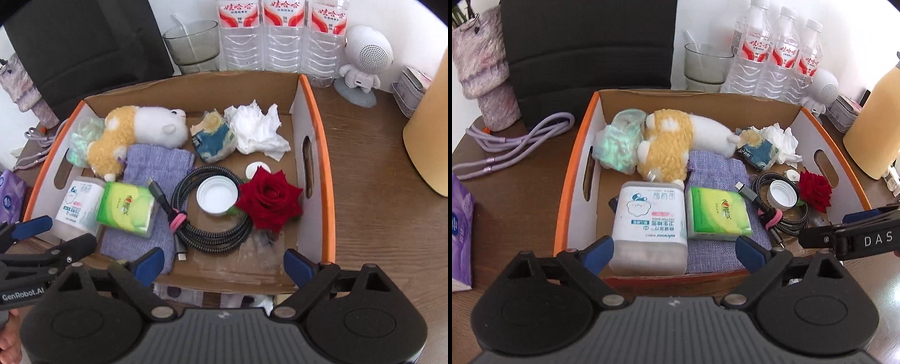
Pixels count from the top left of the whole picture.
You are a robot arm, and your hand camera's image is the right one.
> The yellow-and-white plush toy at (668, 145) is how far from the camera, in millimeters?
215 millimeters
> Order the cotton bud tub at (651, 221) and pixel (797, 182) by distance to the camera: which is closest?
The cotton bud tub at (651, 221)
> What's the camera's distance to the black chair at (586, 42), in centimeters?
20.8 centimeters
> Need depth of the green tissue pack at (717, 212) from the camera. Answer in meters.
0.195 meters
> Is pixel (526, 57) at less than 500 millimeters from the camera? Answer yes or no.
Yes
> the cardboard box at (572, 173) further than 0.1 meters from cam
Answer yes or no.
Yes
